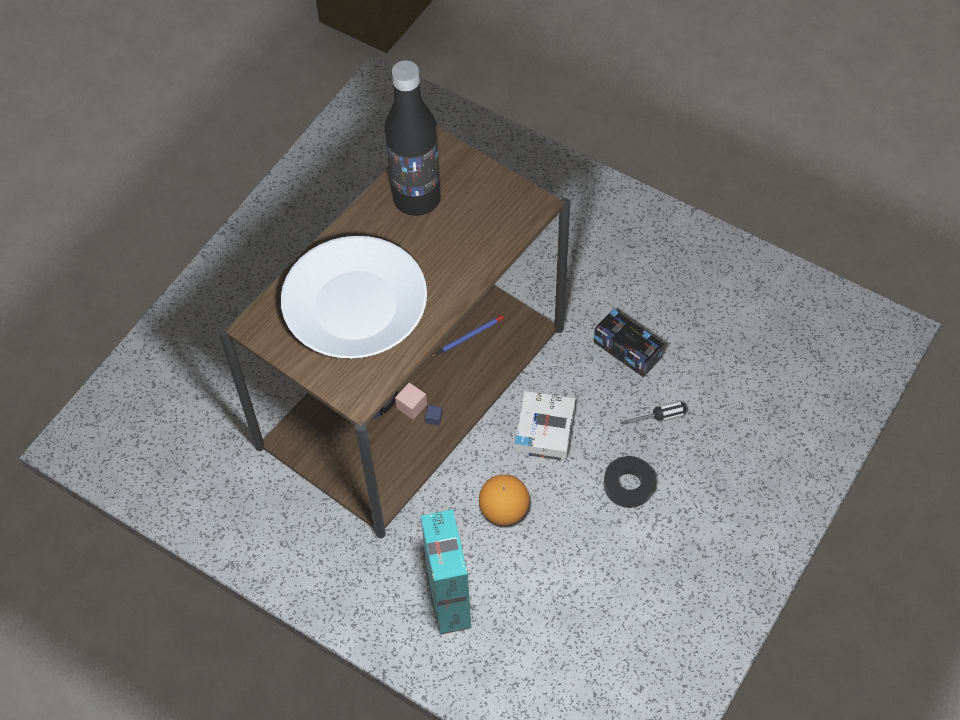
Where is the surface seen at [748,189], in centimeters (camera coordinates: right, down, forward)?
(60.5, -38.4, 338.2)

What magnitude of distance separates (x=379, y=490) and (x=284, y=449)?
14.4 centimetres

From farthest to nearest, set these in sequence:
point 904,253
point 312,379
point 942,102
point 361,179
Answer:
point 942,102 → point 904,253 → point 361,179 → point 312,379

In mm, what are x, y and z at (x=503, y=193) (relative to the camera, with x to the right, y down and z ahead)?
(29, -208, 1871)

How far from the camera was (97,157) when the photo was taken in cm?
346.7

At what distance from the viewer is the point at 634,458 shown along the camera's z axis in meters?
1.988

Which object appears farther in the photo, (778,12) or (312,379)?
(778,12)

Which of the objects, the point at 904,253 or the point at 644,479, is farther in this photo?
the point at 904,253

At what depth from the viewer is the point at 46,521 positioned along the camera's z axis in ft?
9.823

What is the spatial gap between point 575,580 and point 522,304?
16.56 inches

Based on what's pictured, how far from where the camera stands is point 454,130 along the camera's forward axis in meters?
2.305

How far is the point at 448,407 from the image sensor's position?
204.5 cm

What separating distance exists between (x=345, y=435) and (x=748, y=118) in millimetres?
1796

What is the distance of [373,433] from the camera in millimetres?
2026

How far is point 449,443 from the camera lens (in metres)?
2.016

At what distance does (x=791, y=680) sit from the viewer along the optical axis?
2.796 m

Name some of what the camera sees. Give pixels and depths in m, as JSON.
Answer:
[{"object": "screwdriver", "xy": [664, 412], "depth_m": 2.023}]

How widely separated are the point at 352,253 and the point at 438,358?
31.6 centimetres
